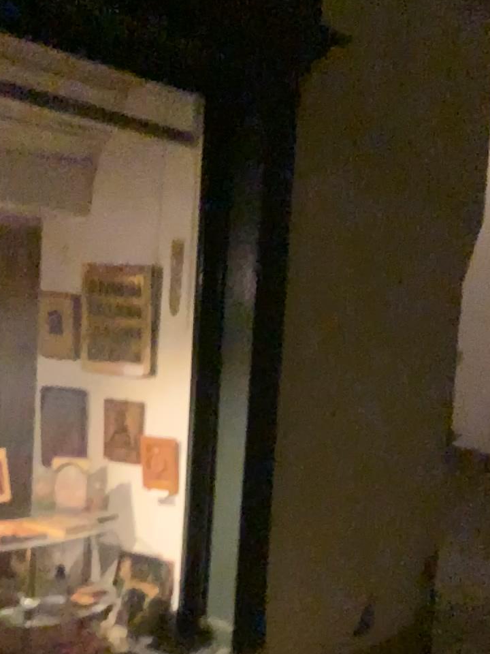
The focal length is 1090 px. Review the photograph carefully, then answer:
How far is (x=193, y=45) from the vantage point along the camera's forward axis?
3175mm

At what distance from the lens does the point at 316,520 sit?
12.5 feet

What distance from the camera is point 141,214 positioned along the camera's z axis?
3635mm

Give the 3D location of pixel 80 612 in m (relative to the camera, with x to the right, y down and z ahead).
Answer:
(-0.53, 0.92, 3.50)

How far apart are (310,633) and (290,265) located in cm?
132

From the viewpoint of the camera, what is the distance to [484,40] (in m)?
4.58

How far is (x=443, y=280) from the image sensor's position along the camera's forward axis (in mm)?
4383

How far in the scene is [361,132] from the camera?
3.92 m

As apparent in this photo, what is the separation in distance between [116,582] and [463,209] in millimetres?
2044

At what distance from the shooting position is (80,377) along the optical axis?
3.73 metres

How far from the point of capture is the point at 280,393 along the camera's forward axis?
141 inches

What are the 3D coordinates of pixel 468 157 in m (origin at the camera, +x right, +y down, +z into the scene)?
(0.92, -0.69, 4.50)

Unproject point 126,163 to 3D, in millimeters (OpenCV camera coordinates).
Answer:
(-386, -535, 3662)

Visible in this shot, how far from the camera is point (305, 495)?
3.75 m
